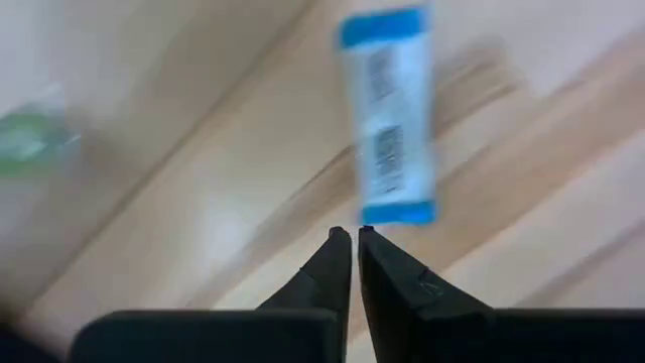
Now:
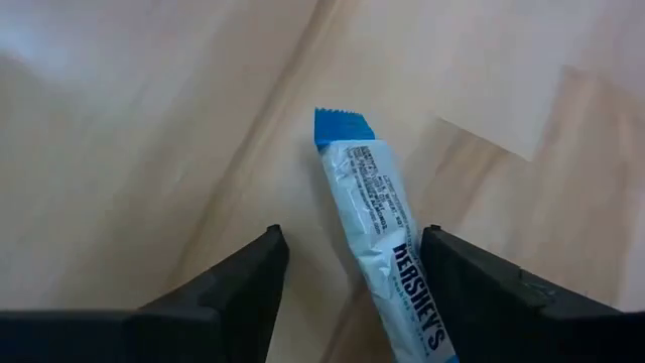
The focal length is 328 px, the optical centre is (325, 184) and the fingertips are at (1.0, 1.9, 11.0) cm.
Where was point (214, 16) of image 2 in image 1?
out of view
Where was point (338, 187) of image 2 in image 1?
[357, 84]
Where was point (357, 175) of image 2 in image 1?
[373, 78]
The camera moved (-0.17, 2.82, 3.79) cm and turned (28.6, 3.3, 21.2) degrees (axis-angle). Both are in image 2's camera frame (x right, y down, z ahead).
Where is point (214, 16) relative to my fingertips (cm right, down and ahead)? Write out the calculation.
In image 1: out of view, so can't triangulate
Depth ≈ 12.4 cm
Right of the camera = (x − centre x) × depth / focal length = (214 − 325) × 12.4 / 328 = -4.2 cm
Down from the camera = (y − centre y) × depth / focal length = (16 − 184) × 12.4 / 328 = -6.4 cm
Offset = (right, down, depth) − fingertips = (-4.2, -6.4, 12.4) − (1.0, 1.9, 11.0) = (-5.2, -8.3, 1.4) cm
Would the fingertips close on that exact spot? no
